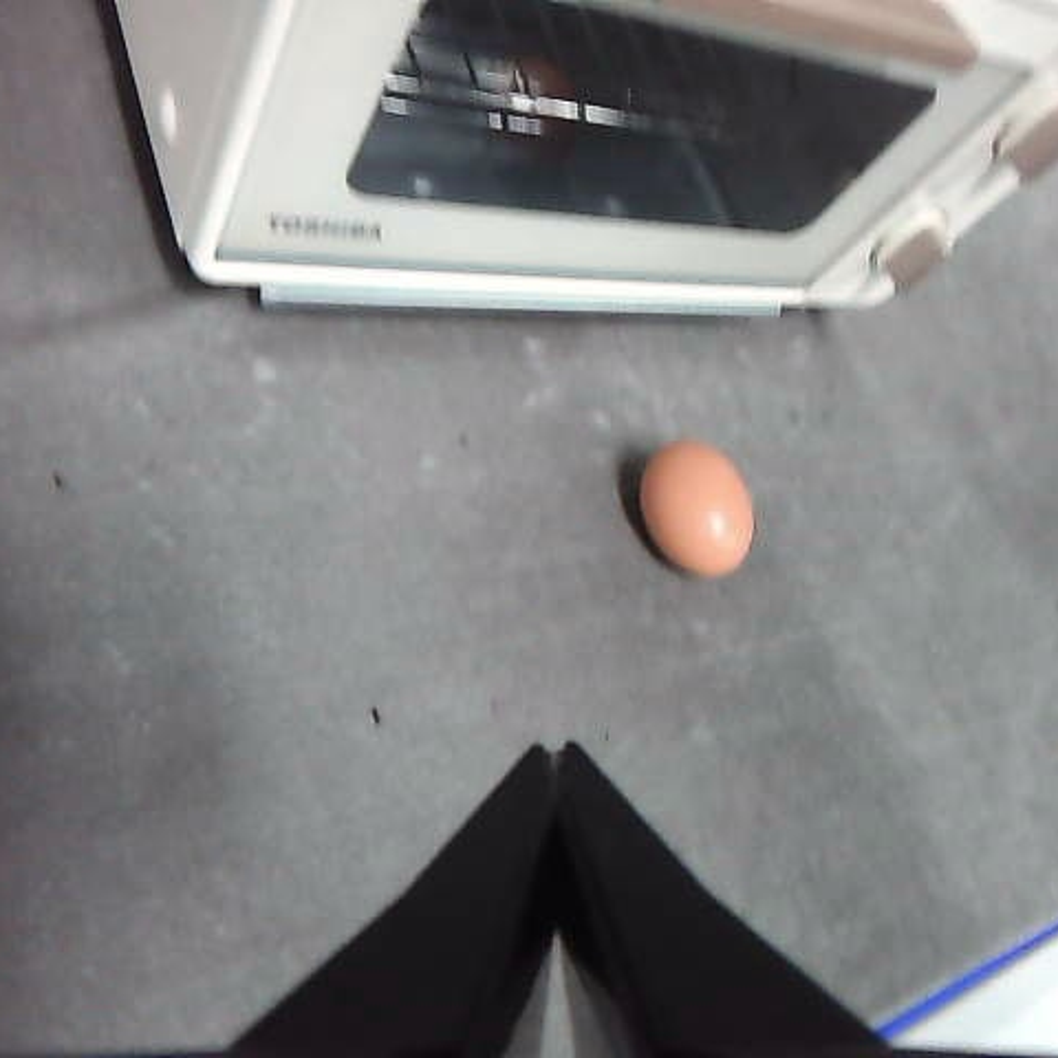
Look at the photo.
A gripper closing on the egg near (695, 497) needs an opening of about 49 mm.
